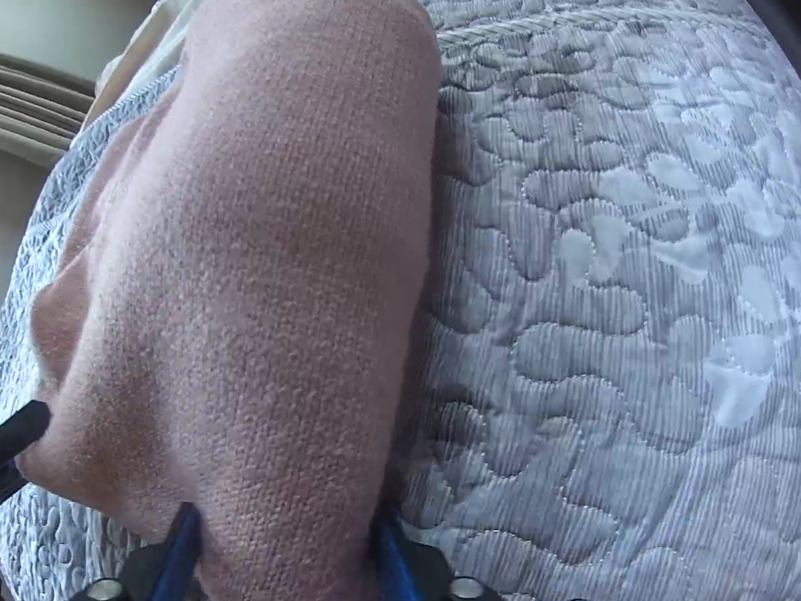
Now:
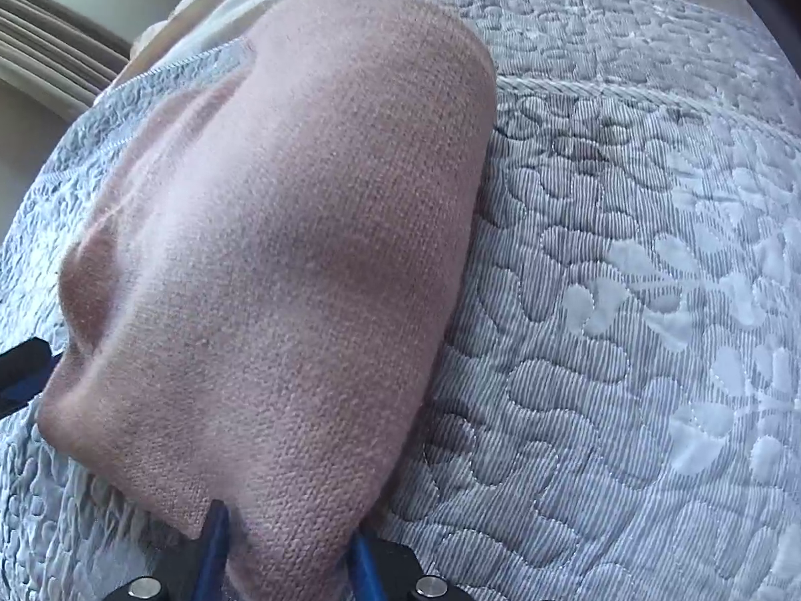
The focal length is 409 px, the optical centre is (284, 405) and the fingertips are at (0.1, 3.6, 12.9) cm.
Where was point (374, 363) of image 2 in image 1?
[328, 345]
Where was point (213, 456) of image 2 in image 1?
[183, 470]
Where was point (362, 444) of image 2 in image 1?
[328, 442]
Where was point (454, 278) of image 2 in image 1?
[416, 235]
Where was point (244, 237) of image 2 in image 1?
[167, 230]
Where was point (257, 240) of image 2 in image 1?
[180, 231]
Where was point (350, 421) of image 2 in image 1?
[311, 418]
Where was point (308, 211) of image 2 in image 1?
[227, 188]
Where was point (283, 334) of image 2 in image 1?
[219, 329]
